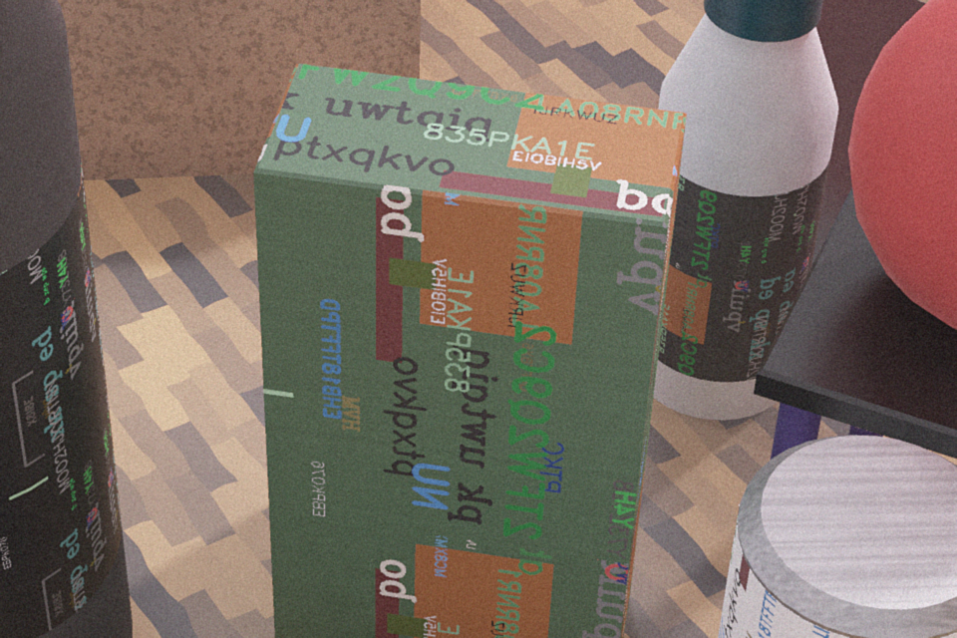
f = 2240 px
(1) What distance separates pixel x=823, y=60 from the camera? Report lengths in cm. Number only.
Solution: 58
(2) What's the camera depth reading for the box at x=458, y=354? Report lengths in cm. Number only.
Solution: 49
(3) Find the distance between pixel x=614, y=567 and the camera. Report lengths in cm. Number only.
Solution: 52
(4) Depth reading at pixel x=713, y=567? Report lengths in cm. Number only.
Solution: 60
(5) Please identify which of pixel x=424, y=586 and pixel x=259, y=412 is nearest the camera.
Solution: pixel x=424, y=586
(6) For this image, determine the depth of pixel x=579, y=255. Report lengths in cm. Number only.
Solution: 46
